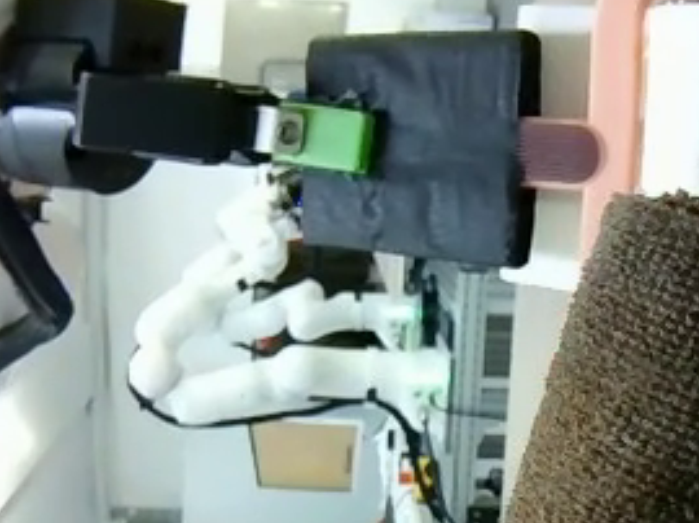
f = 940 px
- What distance separates pixel x=622, y=345 from the camera? Use millimeters. Number only.
= 123
- What distance separates pixel x=29, y=97 from the camera? Use millimeters. Number only.
= 395
- What distance separates pixel x=260, y=410 from the camera? Use millimeters. Number only.
= 2149
